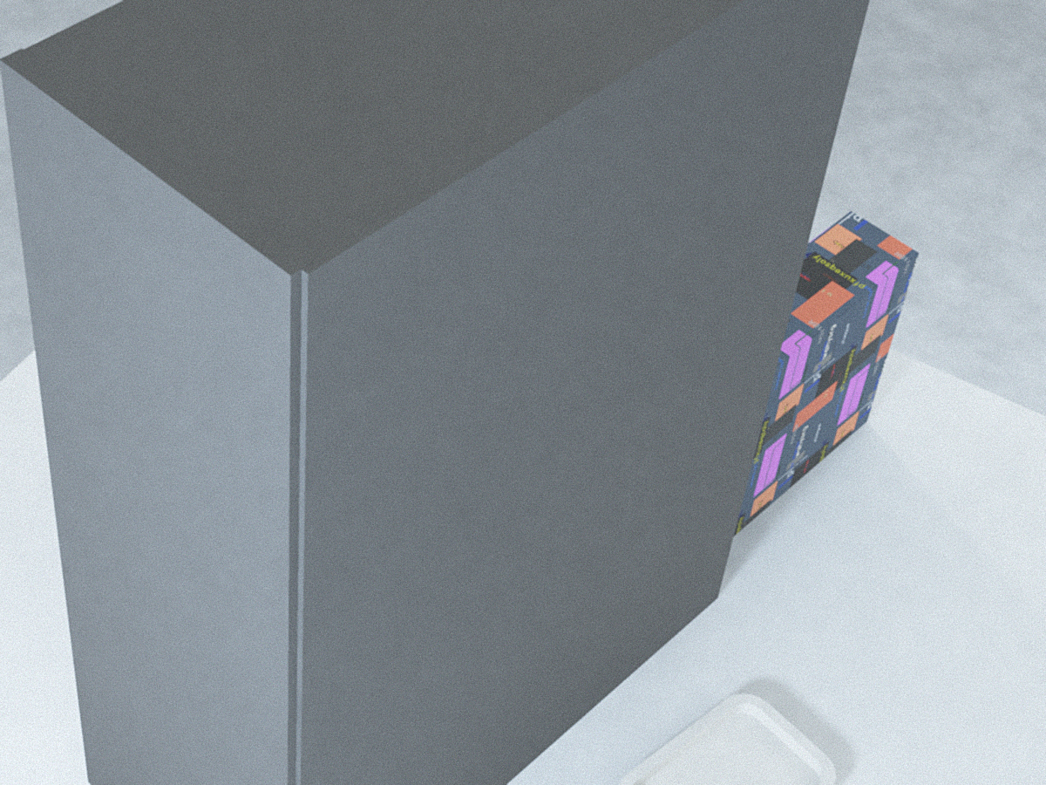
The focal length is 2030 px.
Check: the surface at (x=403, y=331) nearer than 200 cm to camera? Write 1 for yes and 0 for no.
1
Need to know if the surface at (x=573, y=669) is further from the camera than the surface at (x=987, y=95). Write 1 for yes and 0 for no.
0
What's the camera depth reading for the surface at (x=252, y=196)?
81.7 cm, roughly.
